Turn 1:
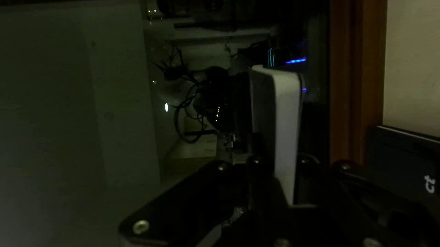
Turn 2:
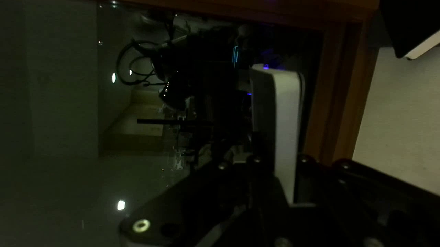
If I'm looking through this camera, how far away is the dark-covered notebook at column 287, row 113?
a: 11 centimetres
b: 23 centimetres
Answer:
a
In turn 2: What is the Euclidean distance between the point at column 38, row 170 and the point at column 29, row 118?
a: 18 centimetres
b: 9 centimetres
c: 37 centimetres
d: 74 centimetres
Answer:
d
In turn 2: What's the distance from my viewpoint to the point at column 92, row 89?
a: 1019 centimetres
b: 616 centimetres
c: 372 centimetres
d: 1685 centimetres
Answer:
c
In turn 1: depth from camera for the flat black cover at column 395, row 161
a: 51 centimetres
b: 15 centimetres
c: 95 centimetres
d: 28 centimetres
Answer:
d
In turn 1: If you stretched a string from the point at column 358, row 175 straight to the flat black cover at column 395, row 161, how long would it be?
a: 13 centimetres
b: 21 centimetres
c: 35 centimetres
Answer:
b
